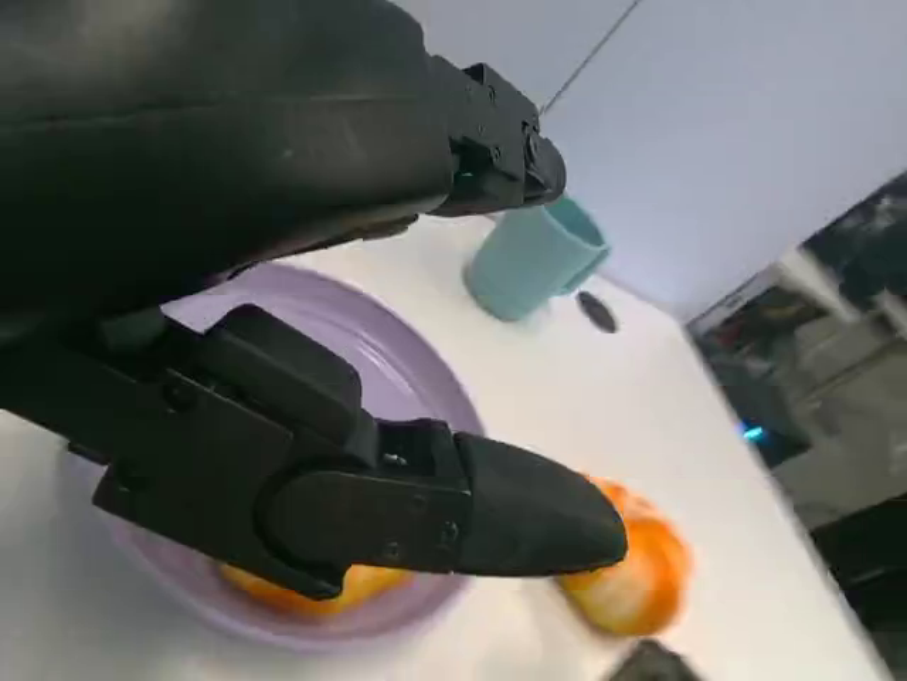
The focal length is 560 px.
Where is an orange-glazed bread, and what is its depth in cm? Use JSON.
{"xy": [631, 596], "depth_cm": 29.6}
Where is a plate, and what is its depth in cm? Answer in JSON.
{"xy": [407, 382], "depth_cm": 34.3}
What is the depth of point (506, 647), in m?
0.277
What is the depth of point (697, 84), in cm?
48.0
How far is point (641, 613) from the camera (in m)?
0.296
